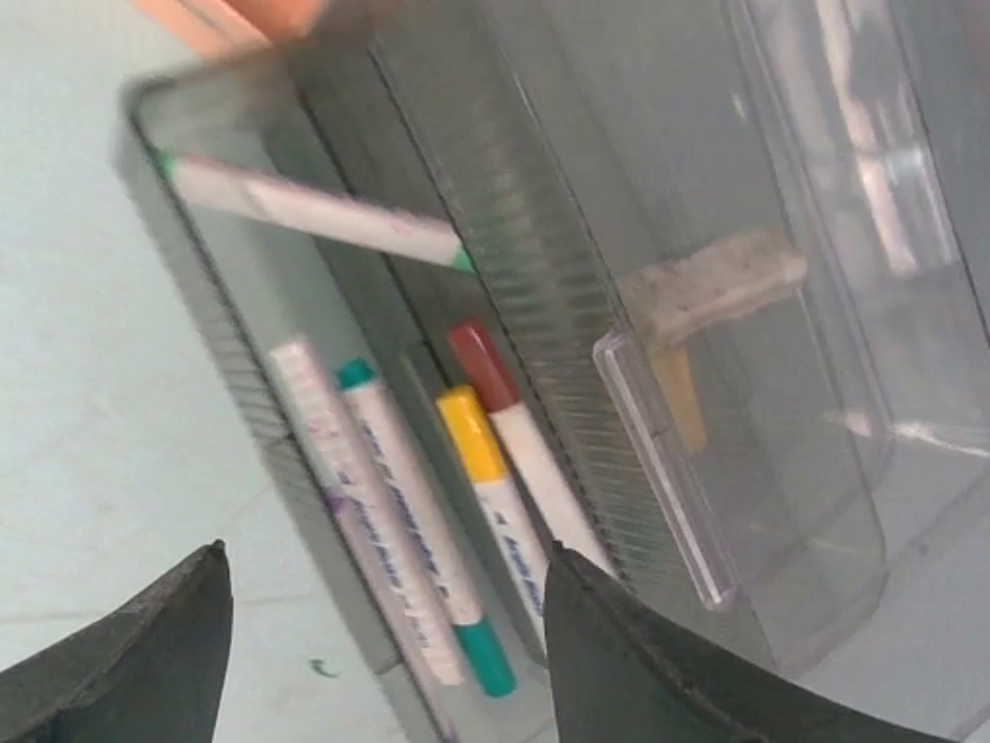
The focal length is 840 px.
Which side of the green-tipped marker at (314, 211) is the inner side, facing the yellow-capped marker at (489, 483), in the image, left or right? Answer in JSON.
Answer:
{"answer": "right"}
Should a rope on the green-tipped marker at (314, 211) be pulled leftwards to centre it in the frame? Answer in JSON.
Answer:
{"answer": "no"}
